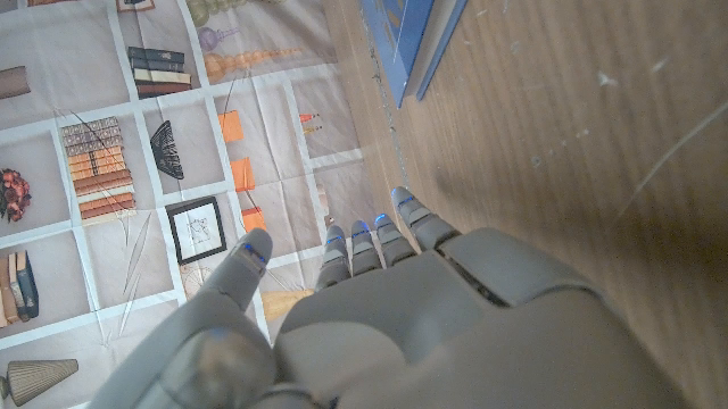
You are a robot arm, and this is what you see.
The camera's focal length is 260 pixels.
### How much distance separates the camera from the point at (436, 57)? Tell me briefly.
The point at (436, 57) is at a depth of 16.2 cm.

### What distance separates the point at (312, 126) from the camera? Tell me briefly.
The point at (312, 126) is at a depth of 54.3 cm.

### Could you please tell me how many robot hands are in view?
Just one.

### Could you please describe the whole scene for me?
A grey robot hand reaches over a brown, wood-like surface with a few scratches. On the left is a wrinkled sheet printed with shelves holding books, a framed picture and other ornaments. Part of a blue object shows at the top.

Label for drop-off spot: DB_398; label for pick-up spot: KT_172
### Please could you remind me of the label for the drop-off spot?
It's DB_398.

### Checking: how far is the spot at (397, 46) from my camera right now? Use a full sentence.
Along the camera's viewing axis, the spot at (397, 46) is 16.8 cm out.

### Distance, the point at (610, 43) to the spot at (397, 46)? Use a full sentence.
The distance separating the point at (610, 43) and the spot at (397, 46) is roughly 11.9 cm.

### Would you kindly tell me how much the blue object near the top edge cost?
Sorry, the photo can't show its price.

